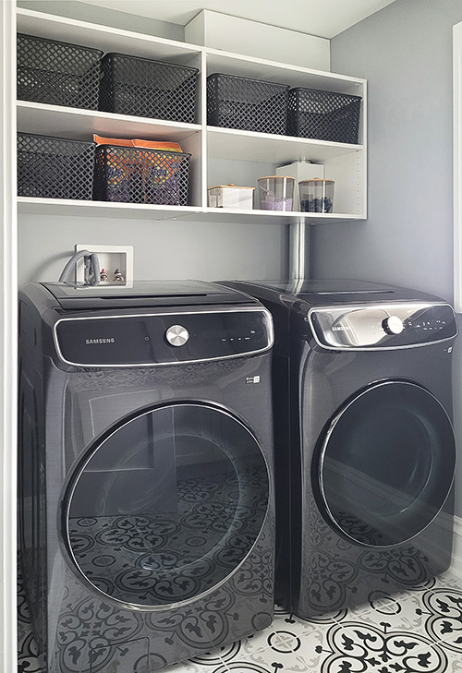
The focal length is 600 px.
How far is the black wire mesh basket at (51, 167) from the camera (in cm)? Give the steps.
Endpoints: (17, 167), (94, 167)
Actual size ≈ 25.4 cm
Size in pixels = 94 - 17 = 77 px
Distance = focal length · actual size / size in pixels = 600 · 25.4 / 77 = 197.9 cm
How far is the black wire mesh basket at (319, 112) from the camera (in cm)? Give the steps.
Endpoints: (287, 110), (360, 121)
Actual size ≈ 29.4 cm
Size in pixels = √((360 - 287)² + (121 - 110)²) = 74 px
Distance = focal length · actual size / size in pixels = 600 · 29.4 / 74 = 238.4 cm
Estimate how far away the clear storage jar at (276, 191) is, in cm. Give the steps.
Endpoints: (257, 188), (294, 188)
Actual size ≈ 14.6 cm
Size in pixels = 294 - 257 = 37 px
Distance = focal length · actual size / size in pixels = 600 · 14.6 / 37 = 236.8 cm
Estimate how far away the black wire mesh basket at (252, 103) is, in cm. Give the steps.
Endpoints: (206, 98), (287, 109)
Actual size ≈ 30.2 cm
Size in pixels = √((287 - 206)² + (109 - 98)²) = 82 px
Distance = focal length · actual size / size in pixels = 600 · 30.2 / 82 = 221.0 cm
